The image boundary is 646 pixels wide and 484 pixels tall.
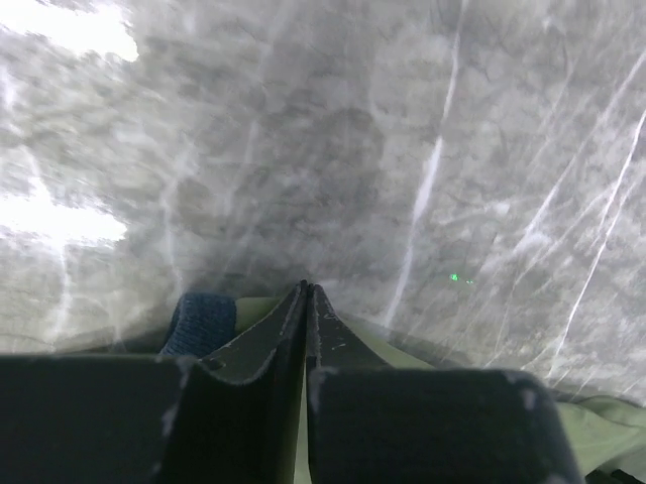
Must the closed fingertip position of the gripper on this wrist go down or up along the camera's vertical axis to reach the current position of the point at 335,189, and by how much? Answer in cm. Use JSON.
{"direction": "up", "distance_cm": 3.7}

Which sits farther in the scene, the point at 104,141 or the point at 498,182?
the point at 498,182

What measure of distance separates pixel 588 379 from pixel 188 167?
25.9 centimetres

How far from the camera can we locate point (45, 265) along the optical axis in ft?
0.402

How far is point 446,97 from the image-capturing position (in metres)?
0.137

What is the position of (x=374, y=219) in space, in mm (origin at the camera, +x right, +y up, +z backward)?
(20, 10, -149)

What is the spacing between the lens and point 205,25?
108 millimetres

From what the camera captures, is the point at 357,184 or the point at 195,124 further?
the point at 357,184

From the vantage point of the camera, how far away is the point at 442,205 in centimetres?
15.5

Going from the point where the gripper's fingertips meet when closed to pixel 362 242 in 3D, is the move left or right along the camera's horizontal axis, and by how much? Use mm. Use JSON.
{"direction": "right", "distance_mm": 22}

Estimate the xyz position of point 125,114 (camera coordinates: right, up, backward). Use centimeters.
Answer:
(-5.6, 3.7, -11.2)

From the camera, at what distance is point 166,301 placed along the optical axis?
0.456ft

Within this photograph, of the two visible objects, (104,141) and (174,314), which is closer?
(104,141)

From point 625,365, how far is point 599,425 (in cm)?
4.2

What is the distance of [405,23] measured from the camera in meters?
0.123

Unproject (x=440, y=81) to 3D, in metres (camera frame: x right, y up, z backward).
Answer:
(0.041, 0.056, -0.134)

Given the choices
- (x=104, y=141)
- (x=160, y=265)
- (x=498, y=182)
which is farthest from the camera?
(x=498, y=182)

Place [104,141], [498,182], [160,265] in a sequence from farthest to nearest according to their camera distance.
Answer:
[498,182]
[160,265]
[104,141]

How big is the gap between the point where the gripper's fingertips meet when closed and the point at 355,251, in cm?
2.5

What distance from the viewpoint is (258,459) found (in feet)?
0.198

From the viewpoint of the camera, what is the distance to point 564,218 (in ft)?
0.580

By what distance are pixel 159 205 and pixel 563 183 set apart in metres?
0.162

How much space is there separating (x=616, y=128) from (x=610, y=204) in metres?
0.036

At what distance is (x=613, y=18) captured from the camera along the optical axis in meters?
0.142

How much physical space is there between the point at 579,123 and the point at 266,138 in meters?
0.127

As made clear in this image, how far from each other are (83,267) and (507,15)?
0.162 m

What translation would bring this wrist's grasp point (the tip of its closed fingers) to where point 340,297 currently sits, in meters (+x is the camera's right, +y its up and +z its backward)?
(0.014, -0.004, -0.011)
